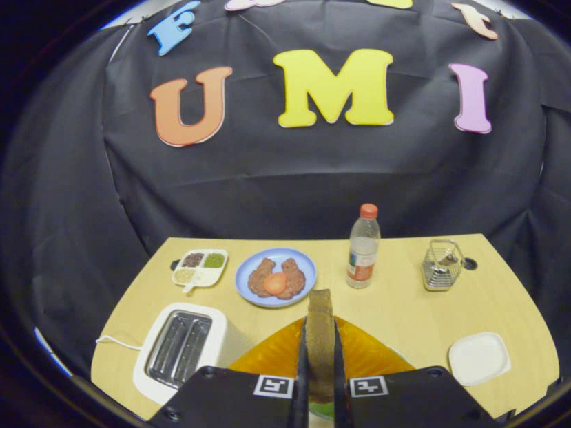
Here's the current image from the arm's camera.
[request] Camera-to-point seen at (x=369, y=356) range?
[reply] approximately 7.9 cm
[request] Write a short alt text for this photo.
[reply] A gripper faces a light wooden table set with kitchen items, in front of a black backdrop with colorful letters.
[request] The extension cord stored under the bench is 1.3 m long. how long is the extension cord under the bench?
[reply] The extension cord is 1.3 m long.
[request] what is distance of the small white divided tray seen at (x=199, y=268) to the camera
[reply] approximately 56.3 cm
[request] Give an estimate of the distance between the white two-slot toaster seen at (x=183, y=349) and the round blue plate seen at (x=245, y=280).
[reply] approximately 31.2 cm
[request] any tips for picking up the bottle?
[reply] Grip it around the body with light force and keep it upright, since the plastic could crush or tip.
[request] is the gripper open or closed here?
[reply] Looks closed
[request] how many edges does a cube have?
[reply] A cube has 12 edges.
